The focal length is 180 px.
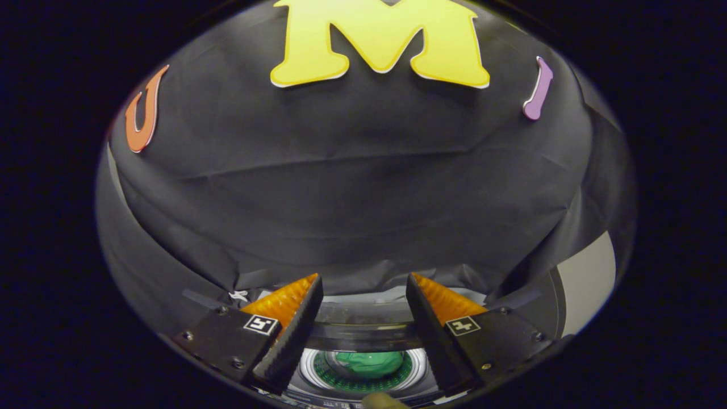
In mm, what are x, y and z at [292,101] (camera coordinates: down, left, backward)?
(-195, 124, -233)

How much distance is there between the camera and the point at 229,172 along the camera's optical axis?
1.009 feet

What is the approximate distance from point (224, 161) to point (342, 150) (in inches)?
10.16

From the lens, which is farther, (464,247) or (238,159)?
(464,247)

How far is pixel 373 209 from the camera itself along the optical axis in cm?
46.1

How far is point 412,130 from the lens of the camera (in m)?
0.305

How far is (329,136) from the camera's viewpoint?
0.296 meters

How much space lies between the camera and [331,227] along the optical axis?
0.501 m

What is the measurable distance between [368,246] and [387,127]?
1.468ft

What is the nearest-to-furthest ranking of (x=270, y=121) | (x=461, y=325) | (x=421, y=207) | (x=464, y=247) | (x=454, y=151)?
(x=461, y=325)
(x=270, y=121)
(x=454, y=151)
(x=421, y=207)
(x=464, y=247)

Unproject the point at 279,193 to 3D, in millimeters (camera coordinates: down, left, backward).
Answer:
(-33, 201, -379)

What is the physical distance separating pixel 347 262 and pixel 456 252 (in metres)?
0.489

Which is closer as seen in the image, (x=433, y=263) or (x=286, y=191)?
(x=286, y=191)

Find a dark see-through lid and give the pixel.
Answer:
(363, 317)

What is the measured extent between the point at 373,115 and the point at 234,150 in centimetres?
27.9

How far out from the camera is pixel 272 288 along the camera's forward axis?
820 mm

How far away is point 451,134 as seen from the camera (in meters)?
0.316

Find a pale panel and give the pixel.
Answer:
[588,278]

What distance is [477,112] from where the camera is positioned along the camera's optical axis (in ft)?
0.899
